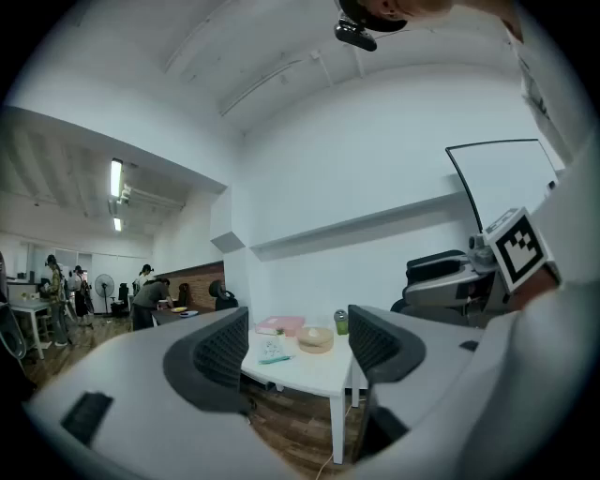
true distance the spot at pixel (x=203, y=307) to the spot at pixel (x=197, y=191): 2.11 metres
nearest pick (the spot at pixel (x=279, y=307), the spot at pixel (x=196, y=258)): The spot at pixel (x=279, y=307)
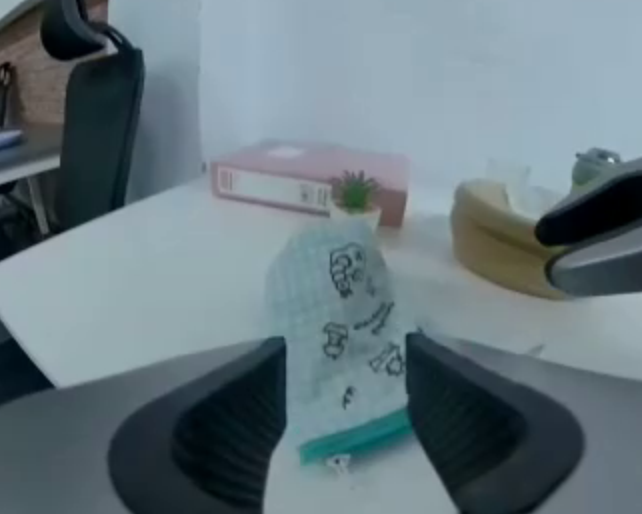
true distance the spot at pixel (x=69, y=119) to the spot at pixel (x=127, y=13): 0.33 metres
nearest pick (the spot at pixel (x=123, y=367), the spot at pixel (x=155, y=417)): The spot at pixel (x=155, y=417)
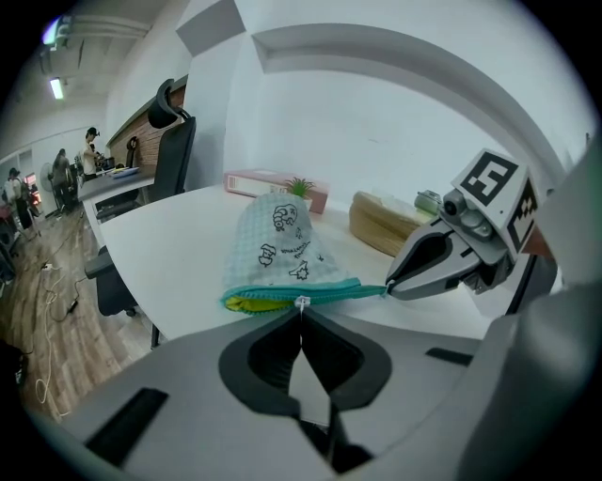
true distance the spot at pixel (x=429, y=195) to the spot at pixel (x=403, y=215): 0.22 metres
nearest pick (the spot at pixel (x=403, y=215), the spot at pixel (x=261, y=273)): The spot at pixel (x=261, y=273)
